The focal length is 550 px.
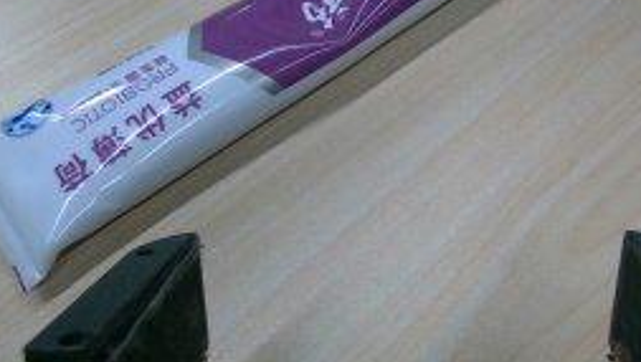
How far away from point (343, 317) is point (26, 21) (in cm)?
14.2

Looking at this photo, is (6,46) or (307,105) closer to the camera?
(307,105)

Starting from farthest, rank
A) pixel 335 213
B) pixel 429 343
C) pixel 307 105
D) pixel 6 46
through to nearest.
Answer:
pixel 6 46 > pixel 307 105 > pixel 335 213 > pixel 429 343

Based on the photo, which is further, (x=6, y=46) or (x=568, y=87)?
(x=6, y=46)

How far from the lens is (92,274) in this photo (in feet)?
0.444

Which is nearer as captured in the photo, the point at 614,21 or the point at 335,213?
the point at 335,213

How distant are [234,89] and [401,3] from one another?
5.3cm

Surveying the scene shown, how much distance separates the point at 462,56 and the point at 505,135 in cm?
3.2

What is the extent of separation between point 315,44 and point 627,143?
8.9cm

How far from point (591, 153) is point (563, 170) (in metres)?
0.011

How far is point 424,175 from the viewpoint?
14.4 cm

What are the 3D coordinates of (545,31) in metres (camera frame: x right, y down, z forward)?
(0.071, -0.047, 0.172)

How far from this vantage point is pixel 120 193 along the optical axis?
13.4 centimetres

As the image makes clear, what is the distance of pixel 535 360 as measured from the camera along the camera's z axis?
0.115 m

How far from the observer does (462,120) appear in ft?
0.505

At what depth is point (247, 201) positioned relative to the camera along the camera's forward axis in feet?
0.471

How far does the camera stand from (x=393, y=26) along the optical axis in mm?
157

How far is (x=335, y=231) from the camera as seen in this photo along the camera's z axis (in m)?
0.137

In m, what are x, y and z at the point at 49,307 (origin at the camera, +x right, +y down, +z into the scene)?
(-0.063, 0.030, 0.131)

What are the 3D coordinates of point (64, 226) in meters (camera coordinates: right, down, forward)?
(-0.059, 0.011, 0.133)

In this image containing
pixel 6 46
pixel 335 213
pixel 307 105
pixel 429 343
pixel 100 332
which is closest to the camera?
pixel 100 332

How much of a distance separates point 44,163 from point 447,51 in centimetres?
11.5

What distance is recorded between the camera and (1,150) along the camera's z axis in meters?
0.143
